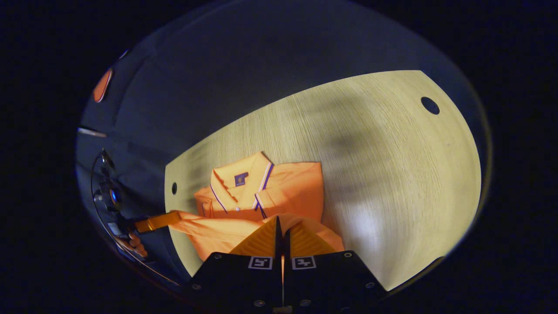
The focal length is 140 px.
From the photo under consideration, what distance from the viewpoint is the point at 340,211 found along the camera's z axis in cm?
19.5

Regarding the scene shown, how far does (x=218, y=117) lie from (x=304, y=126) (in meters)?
0.22

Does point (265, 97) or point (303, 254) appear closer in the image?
point (303, 254)

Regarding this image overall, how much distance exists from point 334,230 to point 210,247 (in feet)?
0.88

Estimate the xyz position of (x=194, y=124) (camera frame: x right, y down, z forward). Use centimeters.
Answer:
(-22.8, -11.1, 31.3)

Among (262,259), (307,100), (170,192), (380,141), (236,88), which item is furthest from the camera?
(170,192)

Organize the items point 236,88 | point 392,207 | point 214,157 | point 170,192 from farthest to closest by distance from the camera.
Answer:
point 170,192 → point 214,157 → point 236,88 → point 392,207

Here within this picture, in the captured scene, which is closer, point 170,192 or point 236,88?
point 236,88

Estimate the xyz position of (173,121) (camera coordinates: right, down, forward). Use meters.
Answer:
(-0.270, -0.114, 0.266)

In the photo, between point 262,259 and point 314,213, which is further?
point 314,213

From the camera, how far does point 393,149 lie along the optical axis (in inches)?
7.15

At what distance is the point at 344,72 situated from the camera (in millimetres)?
223

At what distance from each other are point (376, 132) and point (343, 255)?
0.23 meters

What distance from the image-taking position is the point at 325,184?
0.22 m

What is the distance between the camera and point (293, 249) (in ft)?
0.28

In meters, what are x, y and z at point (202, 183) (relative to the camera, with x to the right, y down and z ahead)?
(-0.216, 0.071, 0.344)

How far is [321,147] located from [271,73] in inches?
7.19

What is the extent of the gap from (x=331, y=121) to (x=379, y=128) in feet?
0.32

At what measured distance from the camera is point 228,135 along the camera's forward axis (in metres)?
0.35

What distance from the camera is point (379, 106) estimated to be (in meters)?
0.21

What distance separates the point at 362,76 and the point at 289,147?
277 mm

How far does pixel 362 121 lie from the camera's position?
219 mm

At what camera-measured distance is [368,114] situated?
0.22 metres
